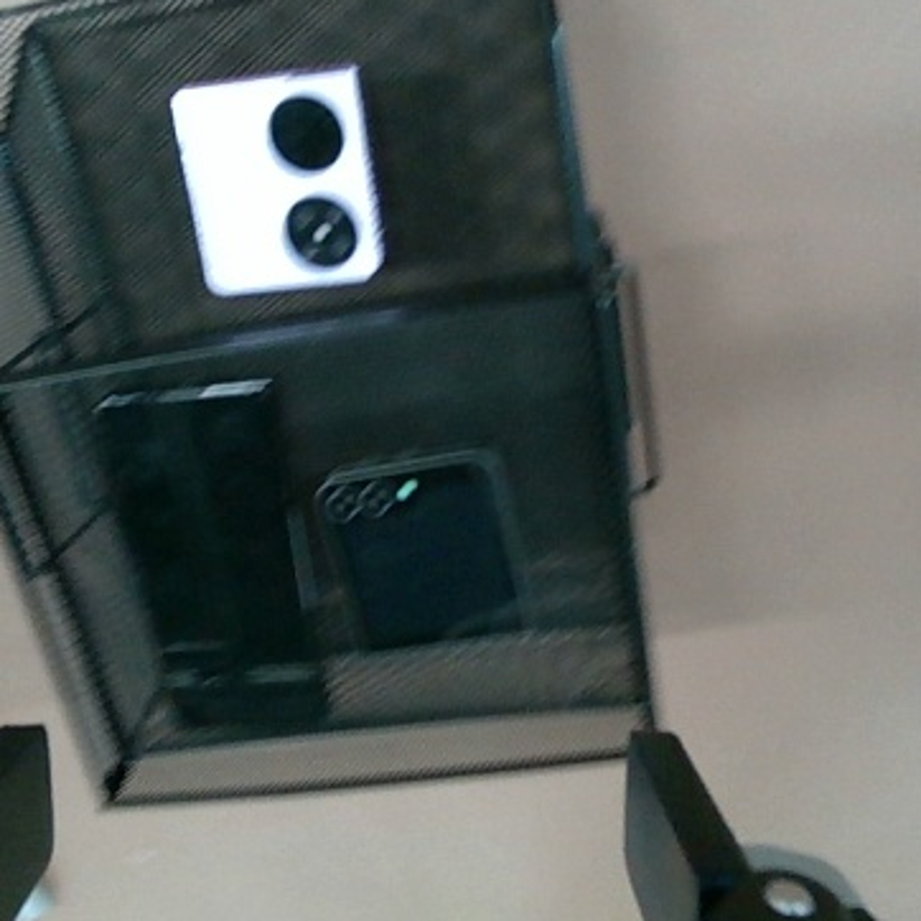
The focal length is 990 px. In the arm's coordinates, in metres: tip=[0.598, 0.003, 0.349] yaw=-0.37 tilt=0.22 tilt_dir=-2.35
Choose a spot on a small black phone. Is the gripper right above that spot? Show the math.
Small black phone: pixel (415, 527)
Spot straight below the gripper: (446, 296)
Offset right in the image ~ -0.006 m
Offset up in the image ~ -0.062 m
Image right, in the arm's axes = (cos(yaw), sin(yaw)) = (cos(-0.37), sin(-0.37)) = (0.932, -0.362)
Image up, in the arm's axes = (-sin(yaw), cos(yaw)) = (0.362, 0.932)
Move = offset right * image right + offset up * image up = -0.006 * (0.932, -0.362) + (-0.062) * (0.362, 0.932) = (-0.028, -0.056) m
Target = tip + move = (0.598, 0.003) + (-0.028, -0.056) = (0.570, -0.053) m
Length of the move = sqrt((-0.028)**2 + (-0.056)**2) = 0.063 m
Lined up (within 0.02 m)? 0.063 >= 0.02, so no
